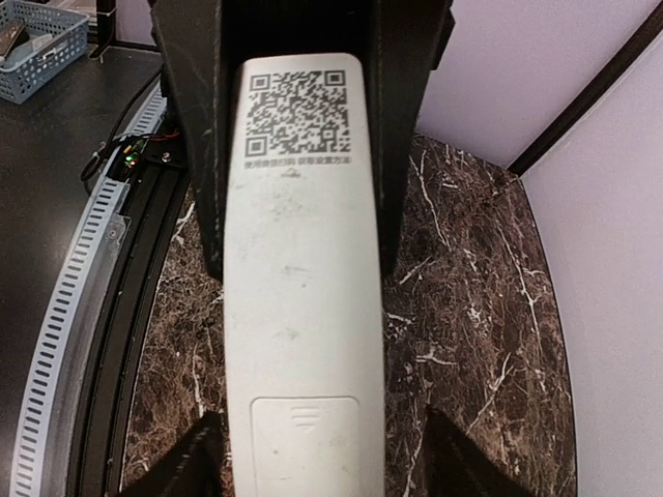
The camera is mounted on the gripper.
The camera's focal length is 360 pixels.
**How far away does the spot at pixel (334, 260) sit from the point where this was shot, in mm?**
Looks like 77 mm.

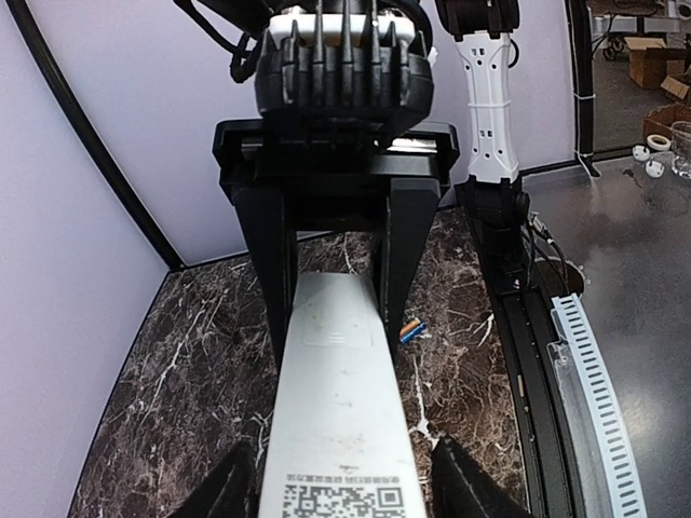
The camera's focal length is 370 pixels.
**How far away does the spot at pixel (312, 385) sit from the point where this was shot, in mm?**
Looks like 102 mm.

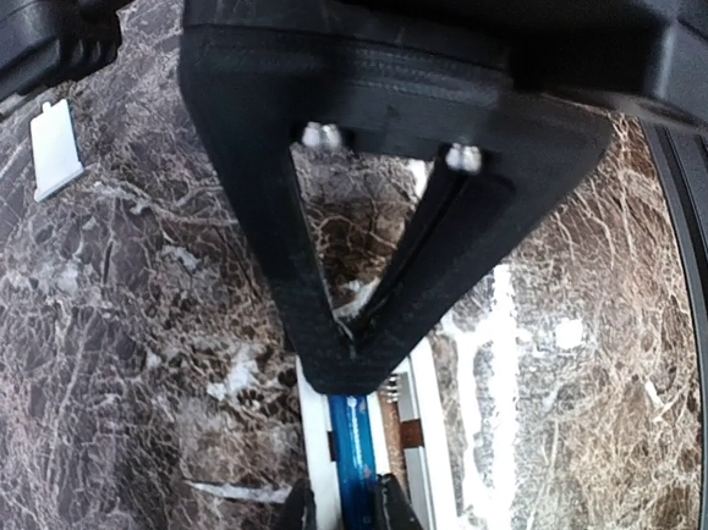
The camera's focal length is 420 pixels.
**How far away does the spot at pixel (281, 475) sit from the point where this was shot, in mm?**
Looks like 112 mm.

